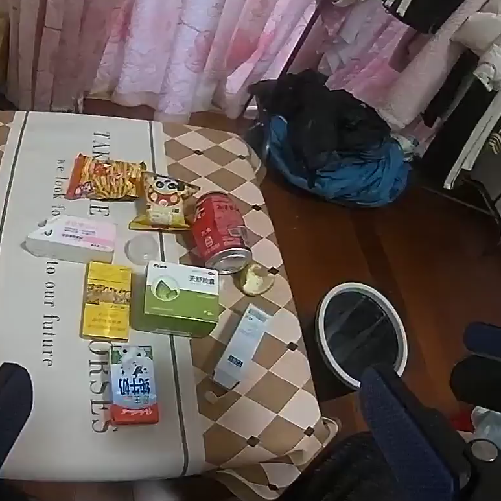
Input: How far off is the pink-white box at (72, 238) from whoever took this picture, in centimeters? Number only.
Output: 47.4
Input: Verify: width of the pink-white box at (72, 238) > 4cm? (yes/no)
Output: yes
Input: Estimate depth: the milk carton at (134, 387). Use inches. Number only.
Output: 15.6
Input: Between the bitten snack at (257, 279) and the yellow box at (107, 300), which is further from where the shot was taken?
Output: bitten snack
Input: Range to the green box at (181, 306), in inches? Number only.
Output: 17.3
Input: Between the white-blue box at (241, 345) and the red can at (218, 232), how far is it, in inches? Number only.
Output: 6.0
